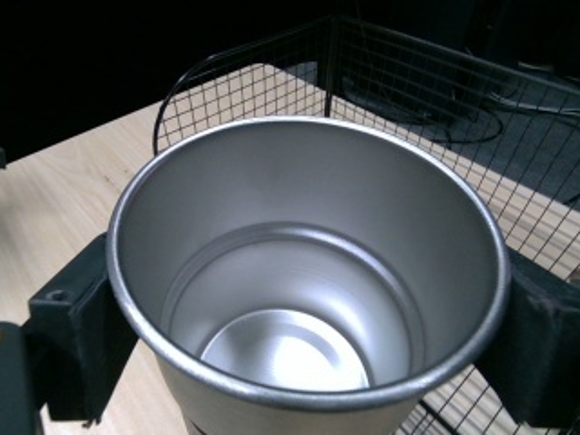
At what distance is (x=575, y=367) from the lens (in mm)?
68

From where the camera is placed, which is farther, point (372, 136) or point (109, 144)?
point (109, 144)

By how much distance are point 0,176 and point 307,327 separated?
0.483 metres

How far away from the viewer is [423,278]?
10.3cm

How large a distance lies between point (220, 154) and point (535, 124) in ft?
6.235

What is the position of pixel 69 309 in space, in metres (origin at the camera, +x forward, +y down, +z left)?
(0.059, 0.014, 0.035)

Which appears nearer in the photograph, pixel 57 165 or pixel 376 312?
pixel 376 312

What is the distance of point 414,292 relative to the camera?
4.19 inches

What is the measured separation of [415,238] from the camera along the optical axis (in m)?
0.103

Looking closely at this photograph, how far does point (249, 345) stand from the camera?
0.129 meters

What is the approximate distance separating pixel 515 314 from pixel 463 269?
0.017 meters

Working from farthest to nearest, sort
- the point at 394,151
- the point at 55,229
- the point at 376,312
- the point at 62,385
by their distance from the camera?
the point at 55,229
the point at 376,312
the point at 394,151
the point at 62,385

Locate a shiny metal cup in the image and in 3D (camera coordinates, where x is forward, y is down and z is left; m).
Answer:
(305, 280), at (0.135, 0.021, -0.005)

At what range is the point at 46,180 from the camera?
445mm

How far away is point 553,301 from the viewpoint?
0.067m

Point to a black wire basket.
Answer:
(251, 86)

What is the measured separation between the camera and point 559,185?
1403mm

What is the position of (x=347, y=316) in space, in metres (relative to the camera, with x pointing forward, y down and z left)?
(0.131, 0.032, -0.018)

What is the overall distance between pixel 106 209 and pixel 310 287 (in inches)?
13.79
